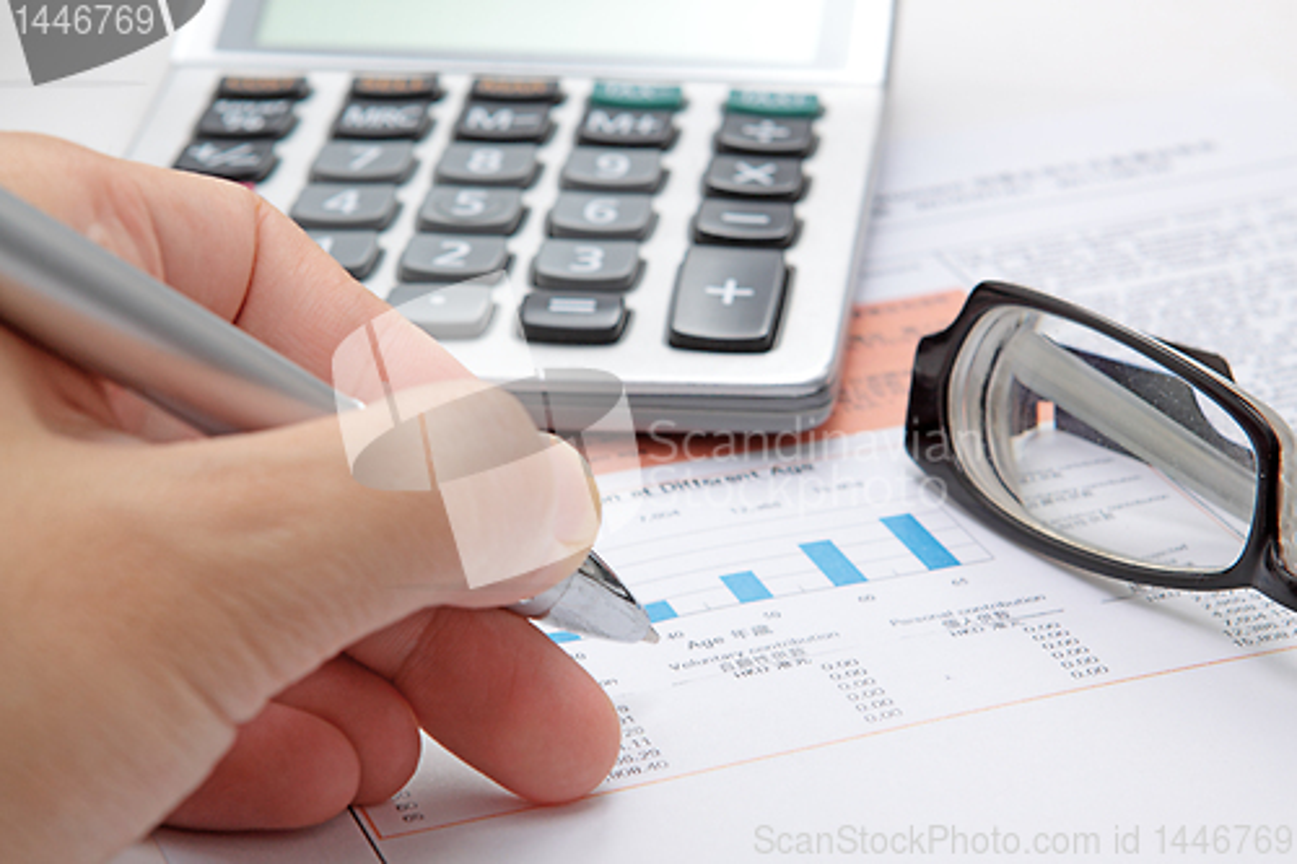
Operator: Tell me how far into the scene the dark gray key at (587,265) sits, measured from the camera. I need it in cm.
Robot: 25.7 centimeters
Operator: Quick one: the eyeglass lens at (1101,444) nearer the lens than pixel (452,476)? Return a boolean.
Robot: false
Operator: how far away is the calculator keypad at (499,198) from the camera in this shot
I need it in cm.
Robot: 27.2 centimeters
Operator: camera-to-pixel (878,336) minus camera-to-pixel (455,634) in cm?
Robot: 7.4 centimeters
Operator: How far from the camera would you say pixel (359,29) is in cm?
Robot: 31.6 centimeters
